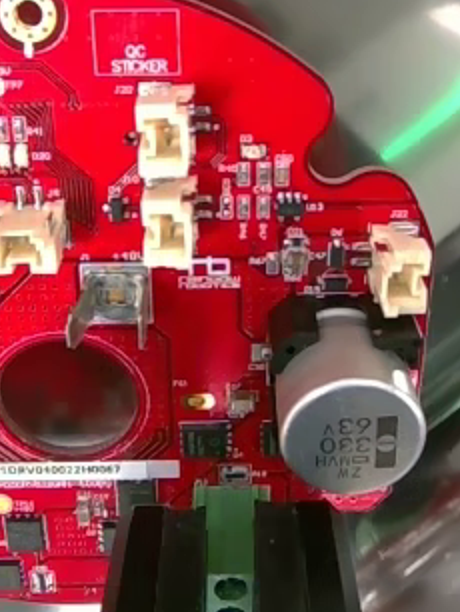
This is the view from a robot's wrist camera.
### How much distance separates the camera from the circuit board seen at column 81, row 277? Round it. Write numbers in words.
four inches

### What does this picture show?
It shows a close-up of a red circuit board with small cream-coloured connectors and other electronic parts, with black gripper jaws at the bottom edge.

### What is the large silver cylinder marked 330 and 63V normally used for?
It is a capacitor, used to store electrical charge and smooth out voltage.

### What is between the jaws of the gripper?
A green connector block is between the jaws.

